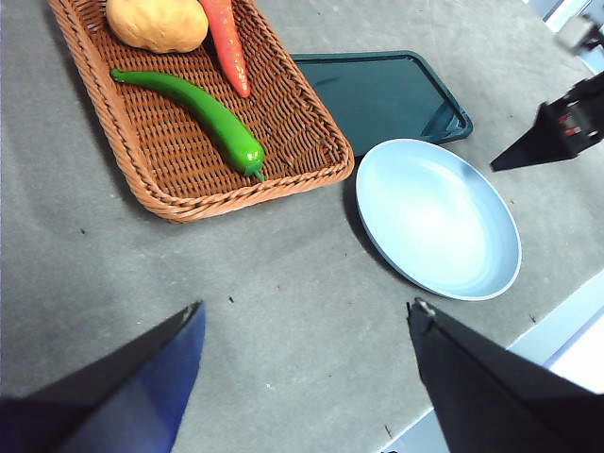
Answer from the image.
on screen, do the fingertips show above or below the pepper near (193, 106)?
Below
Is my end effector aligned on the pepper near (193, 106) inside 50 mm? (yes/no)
No
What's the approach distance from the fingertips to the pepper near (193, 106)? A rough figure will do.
Around 285 mm
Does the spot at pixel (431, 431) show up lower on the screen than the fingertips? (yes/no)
Yes
